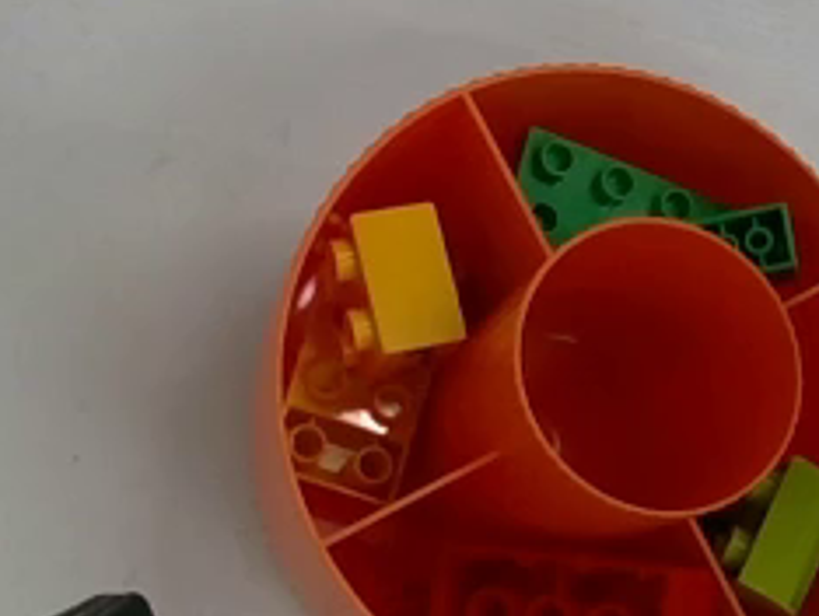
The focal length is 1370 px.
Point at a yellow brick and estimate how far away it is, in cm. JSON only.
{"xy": [400, 243], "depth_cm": 29.6}
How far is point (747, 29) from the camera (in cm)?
43.2
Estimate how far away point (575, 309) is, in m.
0.32
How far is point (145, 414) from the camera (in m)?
0.35
